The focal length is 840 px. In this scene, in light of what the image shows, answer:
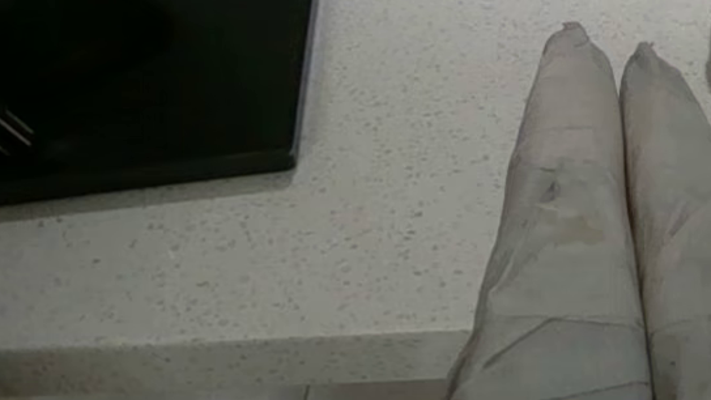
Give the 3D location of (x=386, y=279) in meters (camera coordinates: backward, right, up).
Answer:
(-0.379, 0.015, -0.035)

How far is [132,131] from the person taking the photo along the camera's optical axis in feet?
1.573

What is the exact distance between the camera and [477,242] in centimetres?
38.0

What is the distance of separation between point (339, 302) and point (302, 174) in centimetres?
8.3

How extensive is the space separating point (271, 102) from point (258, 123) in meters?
0.016

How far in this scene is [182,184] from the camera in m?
0.449

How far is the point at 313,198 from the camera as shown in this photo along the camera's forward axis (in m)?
0.421

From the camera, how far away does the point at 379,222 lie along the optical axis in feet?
1.317

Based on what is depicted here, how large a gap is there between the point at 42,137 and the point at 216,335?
0.582ft

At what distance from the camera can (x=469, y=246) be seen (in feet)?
1.243

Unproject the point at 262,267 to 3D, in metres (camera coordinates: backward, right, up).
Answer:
(-0.399, -0.039, -0.030)

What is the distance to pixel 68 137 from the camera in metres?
0.486

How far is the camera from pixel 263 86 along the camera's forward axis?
483mm

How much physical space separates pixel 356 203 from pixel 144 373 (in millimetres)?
116

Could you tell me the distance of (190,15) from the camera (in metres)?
0.546

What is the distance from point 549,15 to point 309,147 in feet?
0.531

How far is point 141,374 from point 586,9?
302 mm

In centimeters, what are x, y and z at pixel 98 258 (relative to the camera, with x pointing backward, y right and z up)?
(-42.5, -11.4, -2.6)
